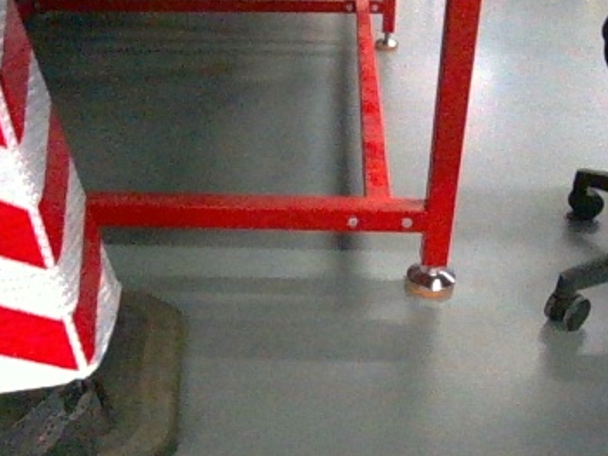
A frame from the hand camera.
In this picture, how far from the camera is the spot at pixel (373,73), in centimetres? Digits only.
159.7
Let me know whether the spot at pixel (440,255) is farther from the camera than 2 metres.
no
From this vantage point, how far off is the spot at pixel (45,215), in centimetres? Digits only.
72.1
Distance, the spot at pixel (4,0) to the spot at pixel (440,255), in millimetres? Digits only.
693
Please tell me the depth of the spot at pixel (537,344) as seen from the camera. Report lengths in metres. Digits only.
0.999
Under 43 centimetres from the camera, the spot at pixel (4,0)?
no
